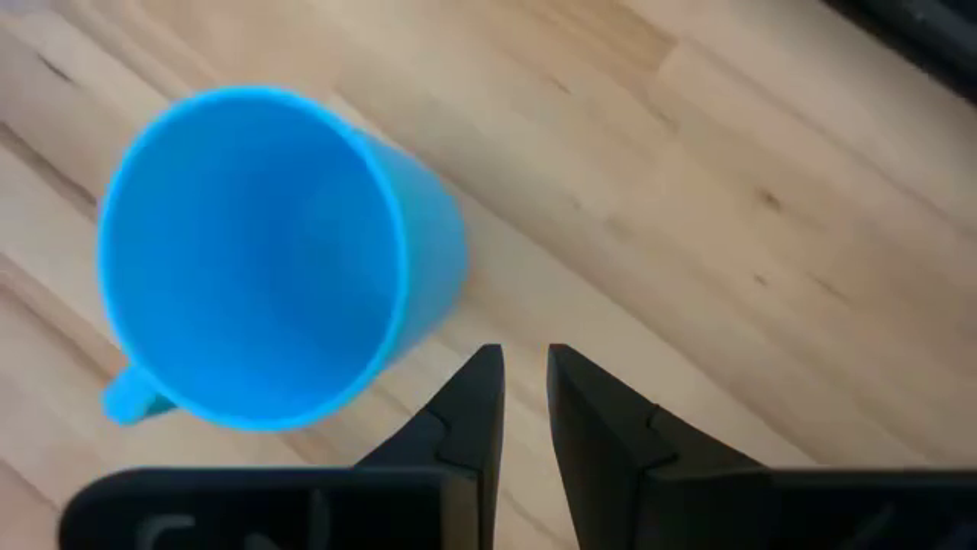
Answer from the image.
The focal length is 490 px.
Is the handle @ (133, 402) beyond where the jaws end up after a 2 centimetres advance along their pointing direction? Yes
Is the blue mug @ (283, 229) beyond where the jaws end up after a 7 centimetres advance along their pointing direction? Yes
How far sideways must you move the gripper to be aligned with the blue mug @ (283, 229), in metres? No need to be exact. Left: 0.09 metres
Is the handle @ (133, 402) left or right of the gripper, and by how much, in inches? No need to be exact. Left: 5 inches
